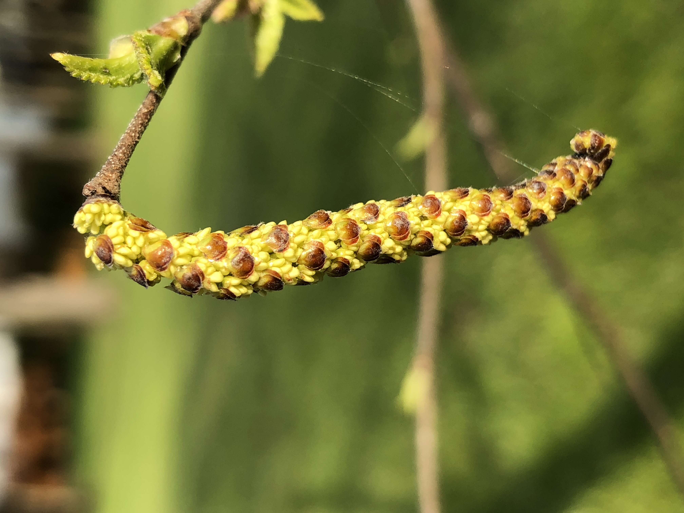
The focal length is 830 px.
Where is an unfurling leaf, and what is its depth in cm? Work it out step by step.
Pixel: (133, 57)
Edges: (72, 75), (182, 42)
Apparent size = √((182 − 72)² + (75 − 42)²) = 115 px
Actual size ≈ 1.2 cm
Distance = focal length × actual size / apparent size = 830 × 1.2 / 115 = 8.7 cm
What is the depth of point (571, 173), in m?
0.086
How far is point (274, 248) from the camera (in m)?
0.074
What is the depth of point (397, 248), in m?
0.079
